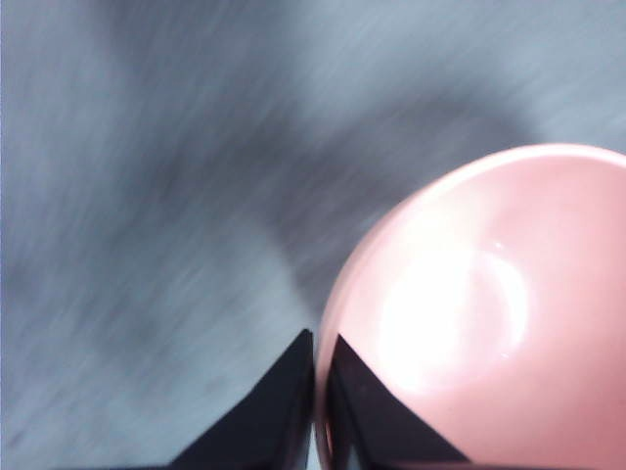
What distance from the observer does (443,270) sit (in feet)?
0.52

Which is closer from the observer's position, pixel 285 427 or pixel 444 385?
pixel 285 427

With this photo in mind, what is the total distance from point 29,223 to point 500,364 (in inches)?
6.97

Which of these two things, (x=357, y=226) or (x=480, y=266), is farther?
(x=357, y=226)

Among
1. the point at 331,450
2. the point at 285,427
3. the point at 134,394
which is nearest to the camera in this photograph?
the point at 285,427

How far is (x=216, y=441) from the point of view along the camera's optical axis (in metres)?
0.07

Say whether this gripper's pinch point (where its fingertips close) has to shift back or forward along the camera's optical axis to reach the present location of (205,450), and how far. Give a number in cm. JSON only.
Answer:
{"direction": "back", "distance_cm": 5.3}

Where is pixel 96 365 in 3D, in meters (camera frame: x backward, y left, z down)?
(-0.168, 0.084, 0.049)

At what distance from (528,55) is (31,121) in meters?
0.20

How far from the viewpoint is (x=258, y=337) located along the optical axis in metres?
0.18

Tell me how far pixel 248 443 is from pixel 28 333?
13.3 centimetres

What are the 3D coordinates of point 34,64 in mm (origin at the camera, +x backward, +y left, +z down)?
(-162, 104, -62)

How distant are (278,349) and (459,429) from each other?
72 mm

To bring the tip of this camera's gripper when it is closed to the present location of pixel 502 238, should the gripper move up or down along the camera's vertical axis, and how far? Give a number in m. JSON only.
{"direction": "up", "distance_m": 0.029}

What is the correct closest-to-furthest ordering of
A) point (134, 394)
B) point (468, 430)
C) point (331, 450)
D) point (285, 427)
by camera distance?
1. point (285, 427)
2. point (331, 450)
3. point (468, 430)
4. point (134, 394)

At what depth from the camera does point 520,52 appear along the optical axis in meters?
0.19

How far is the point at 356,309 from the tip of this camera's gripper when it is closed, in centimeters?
2.4

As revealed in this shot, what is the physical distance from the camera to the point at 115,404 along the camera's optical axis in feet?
0.55

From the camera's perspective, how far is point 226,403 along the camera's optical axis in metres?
0.17

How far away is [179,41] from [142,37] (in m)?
0.01

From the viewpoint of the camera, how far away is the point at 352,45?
0.583 ft

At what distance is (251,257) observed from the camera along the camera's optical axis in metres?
0.17

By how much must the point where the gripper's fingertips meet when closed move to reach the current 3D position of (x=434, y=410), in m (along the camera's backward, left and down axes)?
(-0.029, -0.038, 0.030)

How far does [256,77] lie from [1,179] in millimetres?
100

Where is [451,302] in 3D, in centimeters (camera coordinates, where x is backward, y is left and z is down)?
(-15.9, -4.7, 2.4)

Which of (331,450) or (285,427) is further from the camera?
(331,450)

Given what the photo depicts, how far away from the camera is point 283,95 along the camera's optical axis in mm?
175
